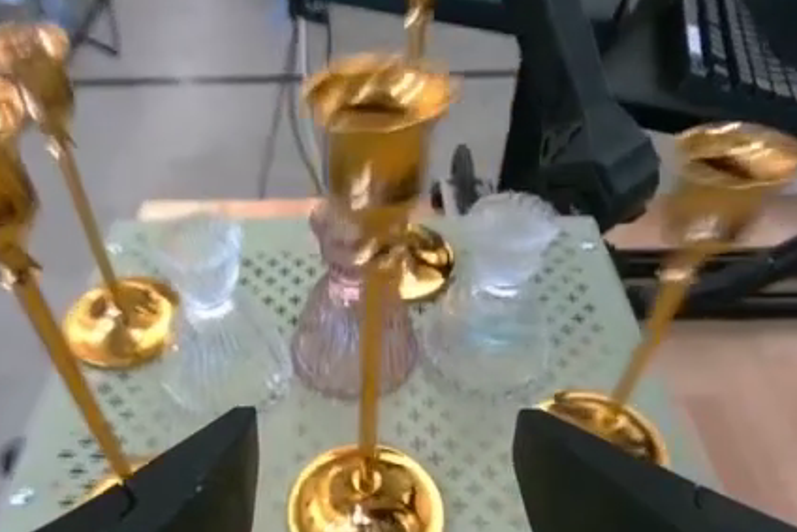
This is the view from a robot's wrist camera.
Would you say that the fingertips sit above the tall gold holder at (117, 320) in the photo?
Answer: No
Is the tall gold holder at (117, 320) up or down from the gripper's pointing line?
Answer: Down
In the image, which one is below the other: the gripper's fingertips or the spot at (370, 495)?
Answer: The spot at (370, 495)
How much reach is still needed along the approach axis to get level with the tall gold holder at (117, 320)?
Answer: 21.8 centimeters
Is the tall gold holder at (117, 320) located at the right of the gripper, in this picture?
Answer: No
